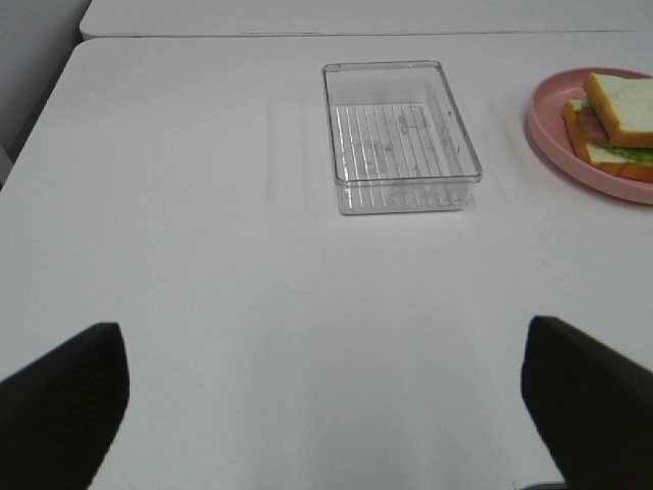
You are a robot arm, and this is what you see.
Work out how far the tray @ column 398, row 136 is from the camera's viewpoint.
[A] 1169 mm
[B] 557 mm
B
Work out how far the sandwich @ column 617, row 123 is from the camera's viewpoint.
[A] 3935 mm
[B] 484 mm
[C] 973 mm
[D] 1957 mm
B
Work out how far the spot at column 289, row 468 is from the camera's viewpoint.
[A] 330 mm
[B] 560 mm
A
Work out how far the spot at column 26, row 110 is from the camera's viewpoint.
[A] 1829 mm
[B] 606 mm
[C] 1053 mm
B
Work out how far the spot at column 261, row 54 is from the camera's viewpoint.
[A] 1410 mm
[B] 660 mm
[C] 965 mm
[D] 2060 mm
B
